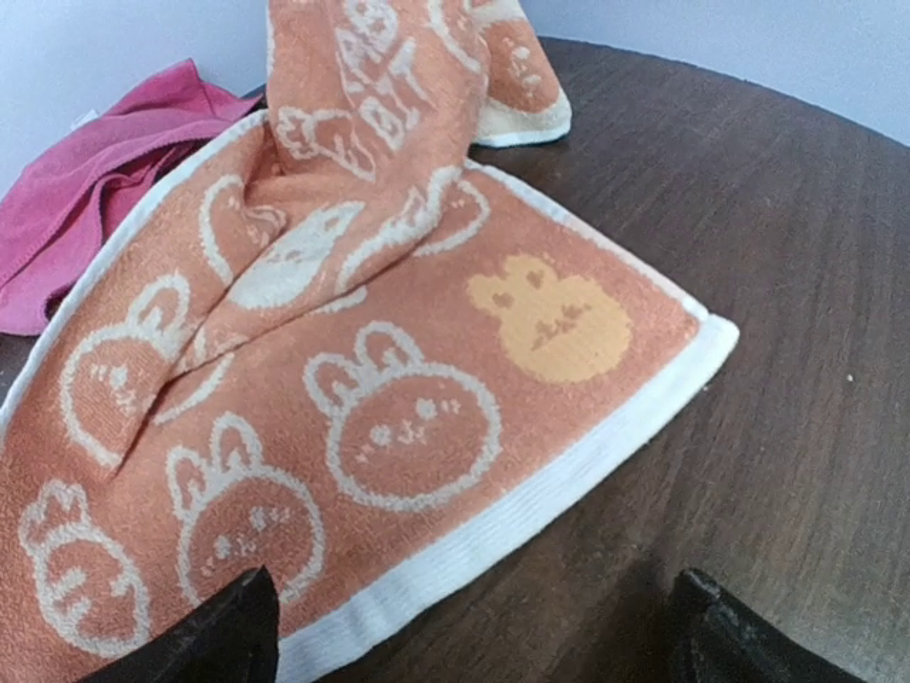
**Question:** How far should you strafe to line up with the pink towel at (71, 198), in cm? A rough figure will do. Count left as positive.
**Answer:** 25

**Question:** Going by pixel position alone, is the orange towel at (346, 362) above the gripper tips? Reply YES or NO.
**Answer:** YES

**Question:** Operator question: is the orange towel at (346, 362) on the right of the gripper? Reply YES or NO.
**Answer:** NO

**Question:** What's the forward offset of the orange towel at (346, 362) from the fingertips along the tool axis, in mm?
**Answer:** 75

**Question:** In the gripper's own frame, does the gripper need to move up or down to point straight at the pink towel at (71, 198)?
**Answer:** up

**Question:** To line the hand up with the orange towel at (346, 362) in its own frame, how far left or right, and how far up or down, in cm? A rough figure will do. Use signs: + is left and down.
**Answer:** (4, -2)

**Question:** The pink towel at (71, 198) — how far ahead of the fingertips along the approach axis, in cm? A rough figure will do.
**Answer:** 17

